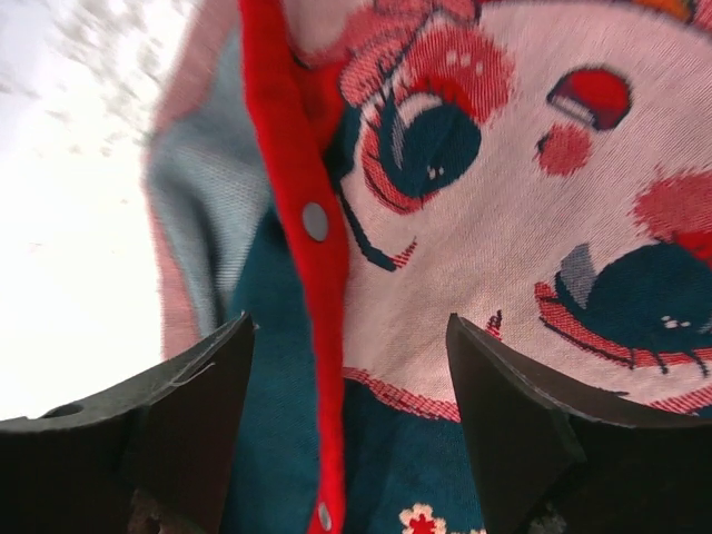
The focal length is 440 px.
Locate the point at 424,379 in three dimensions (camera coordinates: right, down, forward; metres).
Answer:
(0.030, 0.048, 0.187)

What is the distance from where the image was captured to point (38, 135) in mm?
229

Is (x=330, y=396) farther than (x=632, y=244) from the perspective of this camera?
Yes

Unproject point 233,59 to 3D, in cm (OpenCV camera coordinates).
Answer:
(-5.2, -9.0, 18.6)

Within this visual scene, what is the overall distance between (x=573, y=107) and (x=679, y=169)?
0.134 feet

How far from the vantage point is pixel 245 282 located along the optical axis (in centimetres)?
20.0

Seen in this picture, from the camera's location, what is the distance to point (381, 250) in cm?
18.4

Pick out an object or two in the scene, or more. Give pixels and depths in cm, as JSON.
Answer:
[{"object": "red hem", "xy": [279, 135], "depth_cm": 16.2}]

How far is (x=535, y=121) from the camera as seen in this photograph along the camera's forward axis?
156mm

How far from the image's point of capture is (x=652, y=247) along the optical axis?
0.150 metres

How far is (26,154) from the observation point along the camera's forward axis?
23.4 cm

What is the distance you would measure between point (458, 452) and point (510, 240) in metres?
0.092

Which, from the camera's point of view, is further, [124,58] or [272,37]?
[124,58]

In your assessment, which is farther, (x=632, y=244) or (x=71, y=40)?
(x=71, y=40)

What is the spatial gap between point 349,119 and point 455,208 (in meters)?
0.056

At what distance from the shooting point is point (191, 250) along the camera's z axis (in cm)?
21.3

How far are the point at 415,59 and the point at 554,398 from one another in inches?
5.29

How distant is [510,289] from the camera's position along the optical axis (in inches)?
6.69
